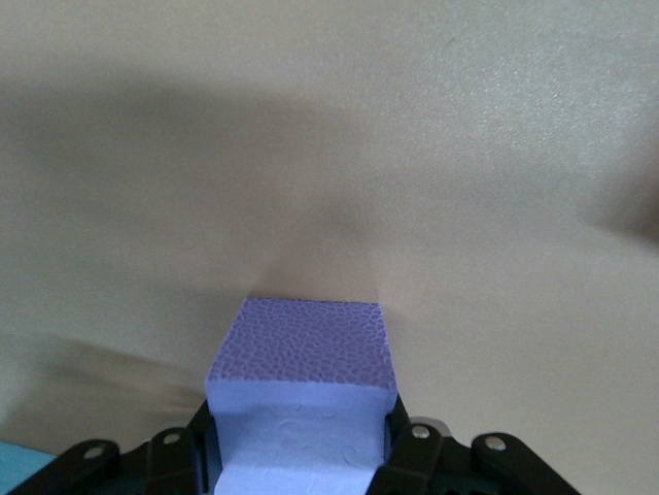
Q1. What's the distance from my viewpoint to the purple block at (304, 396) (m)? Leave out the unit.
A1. 0.120

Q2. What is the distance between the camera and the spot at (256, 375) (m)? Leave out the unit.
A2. 0.120

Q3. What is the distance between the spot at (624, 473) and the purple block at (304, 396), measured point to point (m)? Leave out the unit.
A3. 0.195

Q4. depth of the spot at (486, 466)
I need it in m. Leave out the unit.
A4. 0.099

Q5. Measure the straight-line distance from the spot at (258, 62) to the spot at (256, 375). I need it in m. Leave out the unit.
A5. 0.110

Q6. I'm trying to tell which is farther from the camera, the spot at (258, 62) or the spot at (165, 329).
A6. spot at (165, 329)

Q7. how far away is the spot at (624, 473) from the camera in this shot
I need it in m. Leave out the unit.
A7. 0.205

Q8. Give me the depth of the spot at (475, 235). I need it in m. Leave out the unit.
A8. 0.165

